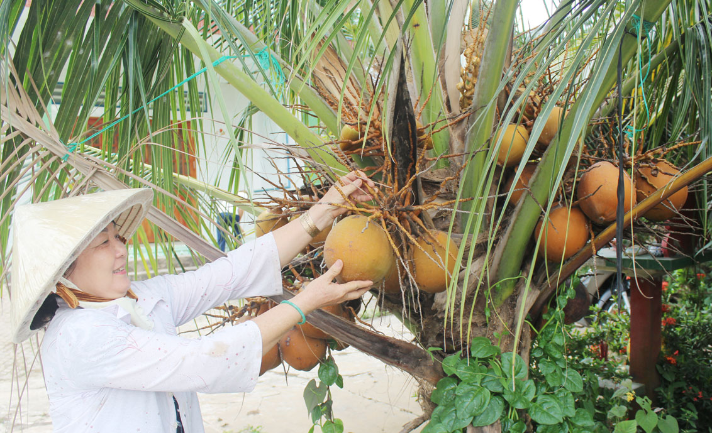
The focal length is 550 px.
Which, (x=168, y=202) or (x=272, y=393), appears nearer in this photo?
(x=168, y=202)

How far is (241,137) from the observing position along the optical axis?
265 centimetres

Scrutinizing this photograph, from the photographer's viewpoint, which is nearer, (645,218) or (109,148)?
(645,218)

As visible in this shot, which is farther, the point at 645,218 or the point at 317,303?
the point at 645,218

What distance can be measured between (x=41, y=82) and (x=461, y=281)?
1.32 meters

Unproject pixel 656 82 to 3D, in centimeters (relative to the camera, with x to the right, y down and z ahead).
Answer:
(112, -50, 204)

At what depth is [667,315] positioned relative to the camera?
332cm

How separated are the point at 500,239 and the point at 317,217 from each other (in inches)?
20.6

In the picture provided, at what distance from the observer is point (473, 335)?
1.64 metres

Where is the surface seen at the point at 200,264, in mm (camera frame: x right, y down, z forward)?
(-592, 182, 2094)

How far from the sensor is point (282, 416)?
3359 mm

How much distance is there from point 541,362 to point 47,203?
53.4 inches

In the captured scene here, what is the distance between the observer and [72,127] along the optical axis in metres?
1.63

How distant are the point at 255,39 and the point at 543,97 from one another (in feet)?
3.01

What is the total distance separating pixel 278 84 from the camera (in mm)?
1628

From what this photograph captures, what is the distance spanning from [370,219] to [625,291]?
4.39 metres

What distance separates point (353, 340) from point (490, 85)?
2.59ft

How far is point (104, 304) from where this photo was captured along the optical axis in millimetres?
1209

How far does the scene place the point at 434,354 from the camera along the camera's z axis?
1.67 m

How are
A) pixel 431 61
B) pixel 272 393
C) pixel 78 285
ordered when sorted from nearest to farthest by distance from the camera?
pixel 78 285 → pixel 431 61 → pixel 272 393

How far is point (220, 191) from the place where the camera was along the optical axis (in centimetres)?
218

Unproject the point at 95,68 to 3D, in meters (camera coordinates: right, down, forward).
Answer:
(-0.70, -0.40, 1.47)

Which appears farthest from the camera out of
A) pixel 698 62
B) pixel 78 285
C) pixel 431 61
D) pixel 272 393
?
pixel 272 393
